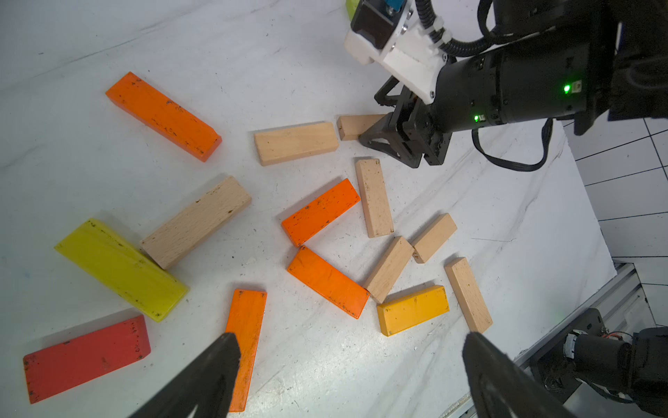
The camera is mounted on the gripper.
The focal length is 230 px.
**How long is the orange bar near (318, 214)?
A: 8.9 centimetres
B: 15.2 centimetres
C: 25.8 centimetres
D: 43.9 centimetres**
A

**Could you estimate how far the yellow block near (94, 246) is from the camera?
A: 36.9 centimetres
B: 53.0 centimetres
C: 25.7 centimetres
D: 17.9 centimetres**
D

**Would a ruler show the orange bar near (318, 214) as wider than 6.7 centimetres?
A: Yes
B: No**
B

**Distance from the orange bar near (318, 214) to the yellow block near (94, 246)?
A: 40.3 centimetres
B: 27.0 centimetres
C: 18.1 centimetres
D: 60.2 centimetres**
C

**Width of the orange block near (130, 93) please.
A: 3.0 centimetres
B: 4.4 centimetres**
A

